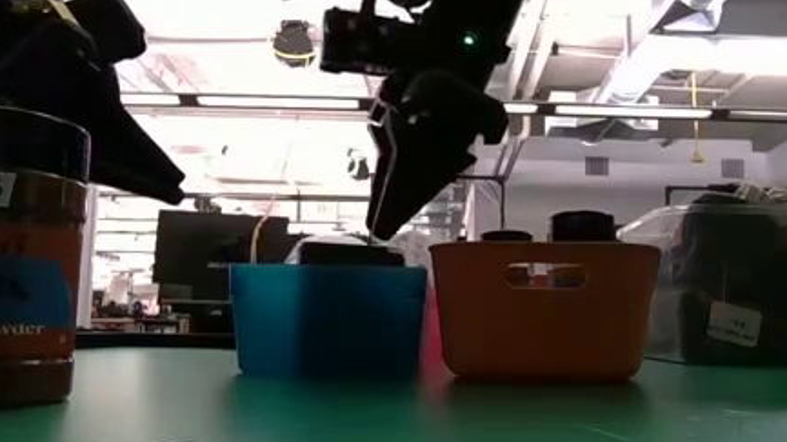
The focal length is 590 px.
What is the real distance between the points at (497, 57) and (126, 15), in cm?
25.1
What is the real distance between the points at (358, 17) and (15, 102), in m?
0.187
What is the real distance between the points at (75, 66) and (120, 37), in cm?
7.5
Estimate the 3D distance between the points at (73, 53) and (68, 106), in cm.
3.6
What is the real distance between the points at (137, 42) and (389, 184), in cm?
23.4
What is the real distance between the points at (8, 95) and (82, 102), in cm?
4.4
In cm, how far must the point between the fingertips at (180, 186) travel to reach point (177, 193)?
2.9
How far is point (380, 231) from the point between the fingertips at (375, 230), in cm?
3.0
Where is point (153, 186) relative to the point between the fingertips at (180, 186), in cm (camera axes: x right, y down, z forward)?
-2.9, -0.3, 1.9
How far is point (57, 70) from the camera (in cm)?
31.9
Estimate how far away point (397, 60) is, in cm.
36.8
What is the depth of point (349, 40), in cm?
34.0
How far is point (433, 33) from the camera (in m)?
0.372
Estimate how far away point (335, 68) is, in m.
0.400
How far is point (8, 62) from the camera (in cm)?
31.0
